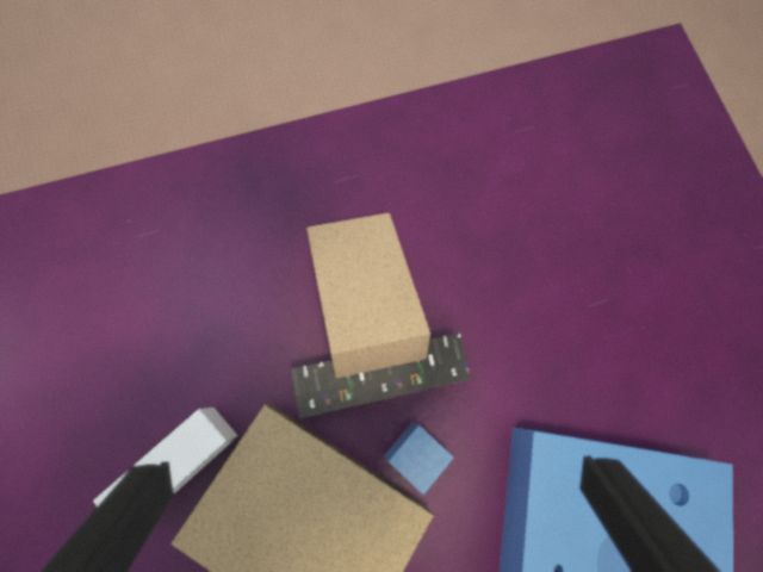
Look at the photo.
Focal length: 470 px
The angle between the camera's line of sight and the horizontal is 76°.
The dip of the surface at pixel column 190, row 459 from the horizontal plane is 0°.
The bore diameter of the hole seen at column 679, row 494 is 1.5 cm.
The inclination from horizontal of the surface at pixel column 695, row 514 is 0°.
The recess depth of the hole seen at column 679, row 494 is 0.8 cm.
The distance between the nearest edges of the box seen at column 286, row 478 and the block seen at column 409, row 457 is 0.8 cm.
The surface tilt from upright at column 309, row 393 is 90°.
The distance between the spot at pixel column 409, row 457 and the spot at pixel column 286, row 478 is 8.8 cm.
